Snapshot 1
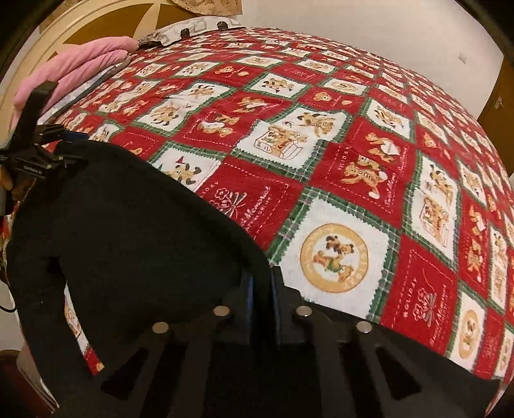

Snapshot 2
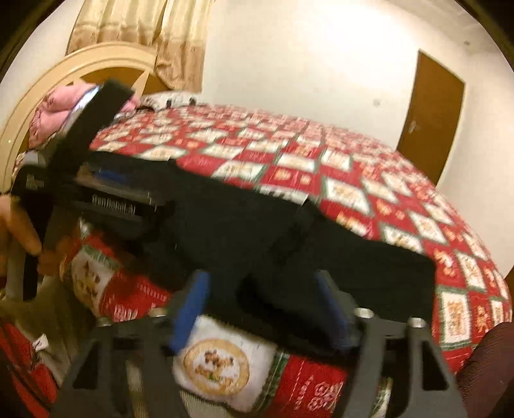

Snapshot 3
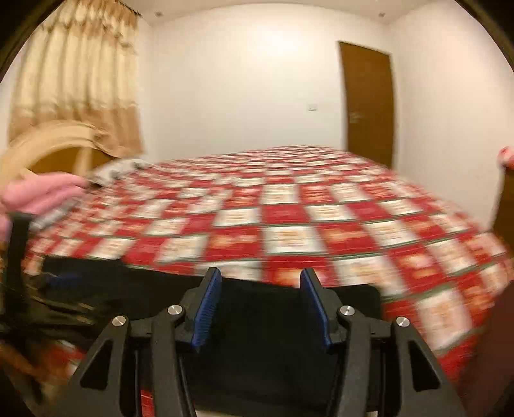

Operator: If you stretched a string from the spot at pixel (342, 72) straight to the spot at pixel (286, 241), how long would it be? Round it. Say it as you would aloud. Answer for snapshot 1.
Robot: Forty-five centimetres.
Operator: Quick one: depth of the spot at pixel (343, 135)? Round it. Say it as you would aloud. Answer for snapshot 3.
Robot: Two hundred twenty-two centimetres.
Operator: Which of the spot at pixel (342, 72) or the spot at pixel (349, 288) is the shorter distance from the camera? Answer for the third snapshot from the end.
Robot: The spot at pixel (349, 288).
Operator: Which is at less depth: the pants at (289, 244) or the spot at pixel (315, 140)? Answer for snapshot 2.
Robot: The pants at (289, 244).
